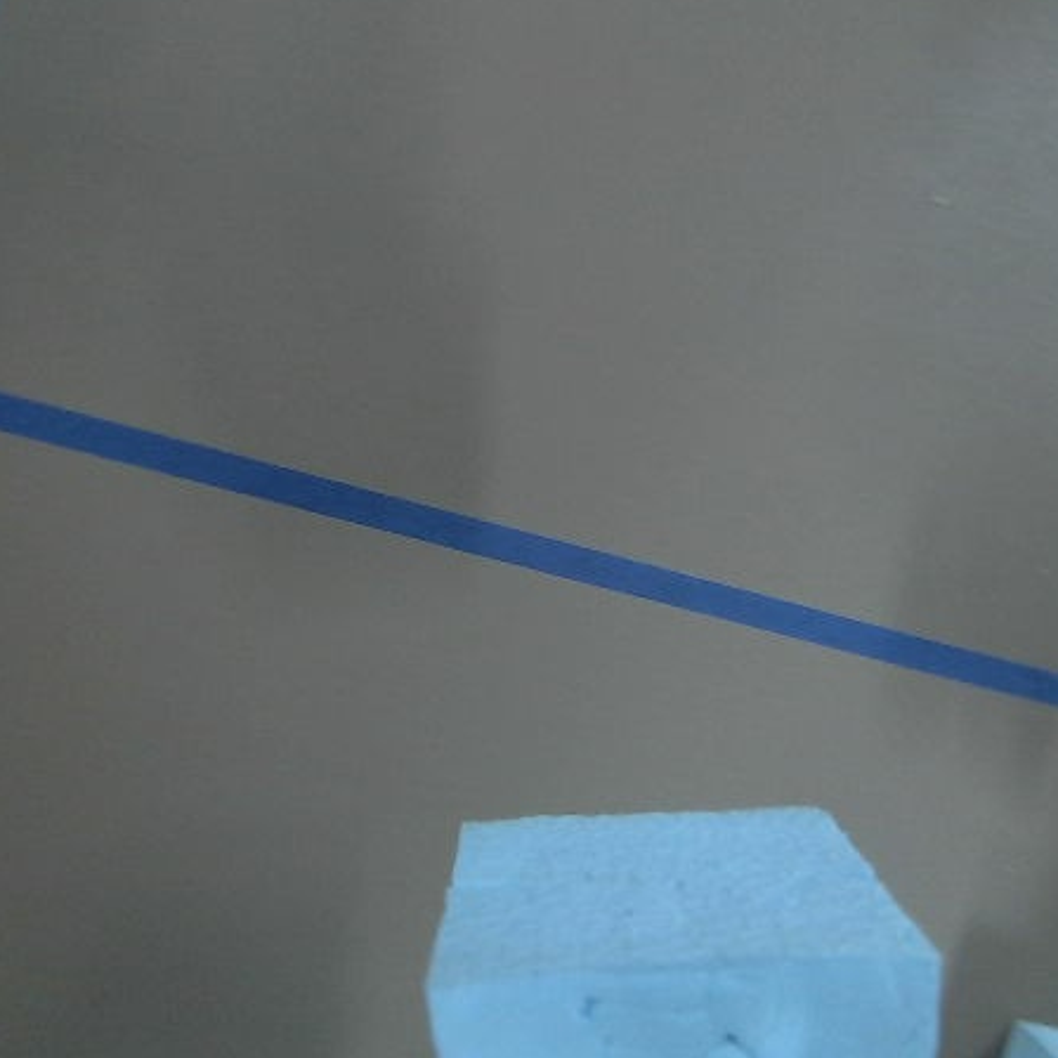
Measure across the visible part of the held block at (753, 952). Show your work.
Real size ≈ 4.5 cm
Opposite edges: (433, 952), (938, 952)
Size in pixels = 938 - 433 = 505 px
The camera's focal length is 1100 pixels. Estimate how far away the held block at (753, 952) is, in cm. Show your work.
Distance = focal length × real size / size in pixels = 1100 × 4.5 / 505 = 9.8 cm
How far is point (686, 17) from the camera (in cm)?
30.5
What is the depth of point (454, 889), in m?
0.114
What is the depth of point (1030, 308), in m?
0.326
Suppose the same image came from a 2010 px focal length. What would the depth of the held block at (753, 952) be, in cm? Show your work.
Distance = focal length × real size / size in pixels = 2010 × 4.5 / 505 = 17.9 cm
